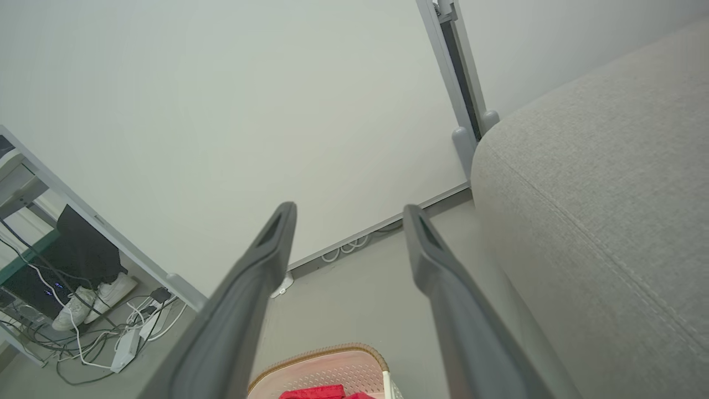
Q: Find the basket. Give the pixel, then the depth in m.
A: (x=321, y=358), 0.472 metres
Q: What's the distance to the point at (x=80, y=92) from the camera position (m)?
A: 0.562 metres.
Q: How far does the point at (x=369, y=318) lie from the point of view of this shot (m)?
A: 0.657 metres.
Q: Point to the seat, then give the depth in m.
A: (x=609, y=210), 0.213 metres
